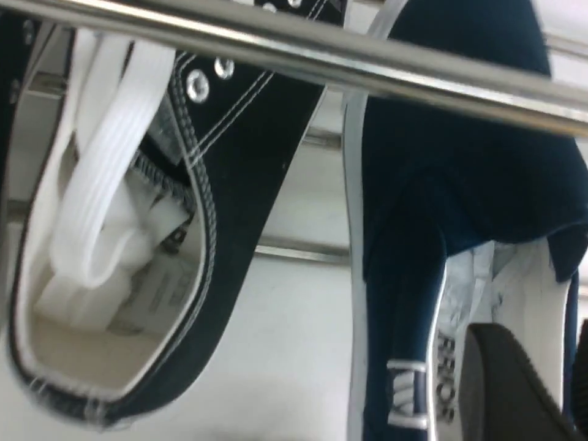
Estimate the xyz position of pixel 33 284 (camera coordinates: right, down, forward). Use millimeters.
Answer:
(-74, 18, 163)

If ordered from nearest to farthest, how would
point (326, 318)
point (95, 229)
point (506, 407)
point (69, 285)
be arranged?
point (506, 407)
point (95, 229)
point (69, 285)
point (326, 318)

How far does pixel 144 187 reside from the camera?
19.0 centimetres

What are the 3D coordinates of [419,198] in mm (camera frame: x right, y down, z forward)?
(40, -7, 175)

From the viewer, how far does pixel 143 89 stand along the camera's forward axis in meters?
0.159

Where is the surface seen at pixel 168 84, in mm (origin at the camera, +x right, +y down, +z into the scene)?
(-37, -40, 165)

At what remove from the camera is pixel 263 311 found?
309 mm

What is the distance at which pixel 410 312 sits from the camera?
16.4 centimetres

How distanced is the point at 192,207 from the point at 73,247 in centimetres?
5.7

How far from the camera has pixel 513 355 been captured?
9.8 cm

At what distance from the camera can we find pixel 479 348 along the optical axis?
0.336 feet

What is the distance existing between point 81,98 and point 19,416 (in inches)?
7.11

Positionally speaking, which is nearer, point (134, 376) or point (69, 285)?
point (134, 376)

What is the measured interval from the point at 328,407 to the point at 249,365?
0.161 ft

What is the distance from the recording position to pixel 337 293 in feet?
1.057

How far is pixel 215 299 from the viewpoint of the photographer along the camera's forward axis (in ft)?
0.586

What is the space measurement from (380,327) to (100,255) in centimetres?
8.8

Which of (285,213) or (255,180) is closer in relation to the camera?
(255,180)

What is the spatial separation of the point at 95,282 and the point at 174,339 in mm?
28

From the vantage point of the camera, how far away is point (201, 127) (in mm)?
176

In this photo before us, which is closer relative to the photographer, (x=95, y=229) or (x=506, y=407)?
(x=506, y=407)

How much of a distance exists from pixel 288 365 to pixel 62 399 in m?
0.176

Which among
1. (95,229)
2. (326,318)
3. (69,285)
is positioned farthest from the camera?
(326,318)
